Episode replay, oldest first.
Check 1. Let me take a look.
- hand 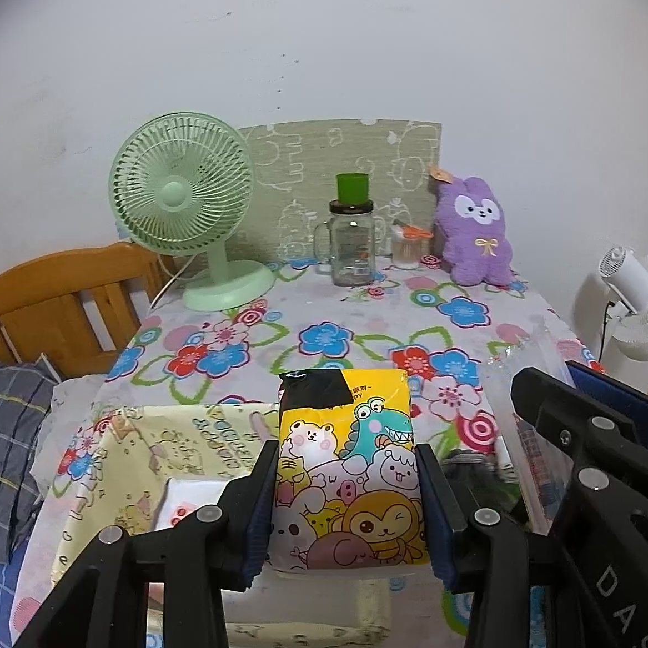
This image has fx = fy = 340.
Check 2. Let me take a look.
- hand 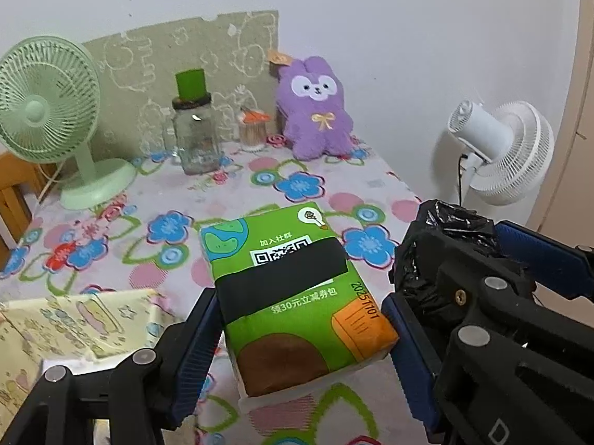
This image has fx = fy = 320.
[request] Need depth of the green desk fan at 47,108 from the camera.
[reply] around 345 millimeters
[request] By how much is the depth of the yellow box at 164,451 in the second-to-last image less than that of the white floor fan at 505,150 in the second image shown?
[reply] 408 millimeters
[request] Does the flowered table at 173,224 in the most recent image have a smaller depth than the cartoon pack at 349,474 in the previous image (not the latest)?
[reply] no
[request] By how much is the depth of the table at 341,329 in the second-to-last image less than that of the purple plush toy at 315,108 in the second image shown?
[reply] 109 millimeters
